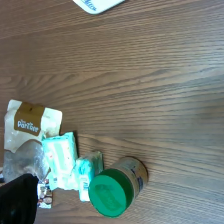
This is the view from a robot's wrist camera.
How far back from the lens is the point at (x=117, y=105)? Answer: The camera sees the point at (x=117, y=105) at a depth of 36.5 cm.
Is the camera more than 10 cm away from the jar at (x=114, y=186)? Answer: yes
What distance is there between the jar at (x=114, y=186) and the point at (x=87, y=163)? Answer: The estimated distance from the point at (x=87, y=163) to the jar at (x=114, y=186) is 8.0 cm.
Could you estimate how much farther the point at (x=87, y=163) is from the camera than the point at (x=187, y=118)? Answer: From the viewpoint, the point at (x=87, y=163) is farther than the point at (x=187, y=118) by approximately 5.3 cm.
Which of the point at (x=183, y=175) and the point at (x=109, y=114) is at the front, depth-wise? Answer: Of the point at (x=109, y=114) and the point at (x=183, y=175), the one nearer the lens is the point at (x=183, y=175).
